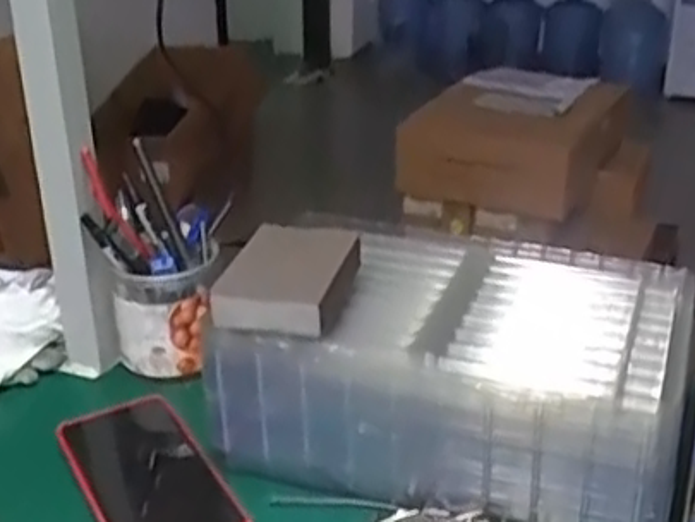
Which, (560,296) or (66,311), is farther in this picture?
(66,311)

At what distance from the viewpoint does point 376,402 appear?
0.555 metres

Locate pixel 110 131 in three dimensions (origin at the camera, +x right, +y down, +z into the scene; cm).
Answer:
(-58.4, -32.0, 243.4)

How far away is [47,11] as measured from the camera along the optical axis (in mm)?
600

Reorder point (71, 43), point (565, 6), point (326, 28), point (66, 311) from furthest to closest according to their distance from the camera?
point (326, 28) → point (565, 6) → point (66, 311) → point (71, 43)

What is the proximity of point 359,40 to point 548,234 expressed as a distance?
941 mm

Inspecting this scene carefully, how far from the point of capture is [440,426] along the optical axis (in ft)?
1.787

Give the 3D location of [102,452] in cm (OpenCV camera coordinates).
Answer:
(-19.0, 14.8, 76.3)

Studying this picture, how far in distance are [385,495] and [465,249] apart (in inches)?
6.78

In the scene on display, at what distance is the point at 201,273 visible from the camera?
695mm

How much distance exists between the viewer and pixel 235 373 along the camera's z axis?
1.924ft

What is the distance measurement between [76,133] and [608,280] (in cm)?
35.8

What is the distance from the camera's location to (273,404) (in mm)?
587

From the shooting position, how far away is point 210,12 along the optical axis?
2.576 metres

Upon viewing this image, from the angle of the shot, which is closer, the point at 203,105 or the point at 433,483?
the point at 433,483

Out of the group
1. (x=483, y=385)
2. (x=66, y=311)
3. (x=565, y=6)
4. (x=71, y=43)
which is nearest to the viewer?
(x=483, y=385)

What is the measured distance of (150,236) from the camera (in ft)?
2.330

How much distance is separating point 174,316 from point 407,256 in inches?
6.63

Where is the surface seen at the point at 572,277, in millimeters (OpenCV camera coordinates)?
(148, 11, 642)

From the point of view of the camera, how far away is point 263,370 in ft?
1.887

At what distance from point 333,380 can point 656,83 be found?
2082 millimetres

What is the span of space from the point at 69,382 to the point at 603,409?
400 mm
